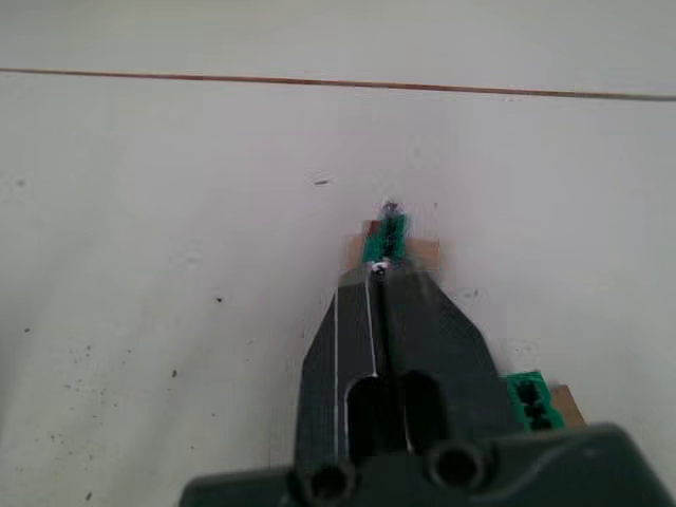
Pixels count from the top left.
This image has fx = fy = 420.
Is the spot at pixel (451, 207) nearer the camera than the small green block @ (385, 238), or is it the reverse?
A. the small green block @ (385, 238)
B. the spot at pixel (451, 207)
A.
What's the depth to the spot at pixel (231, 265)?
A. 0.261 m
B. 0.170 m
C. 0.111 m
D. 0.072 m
C.
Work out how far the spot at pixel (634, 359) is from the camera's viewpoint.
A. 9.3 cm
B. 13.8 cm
A.
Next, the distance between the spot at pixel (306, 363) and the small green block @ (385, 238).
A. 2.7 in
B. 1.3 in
B.
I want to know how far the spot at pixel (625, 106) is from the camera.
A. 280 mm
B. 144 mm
B.
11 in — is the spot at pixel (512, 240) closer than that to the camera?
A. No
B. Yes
B.
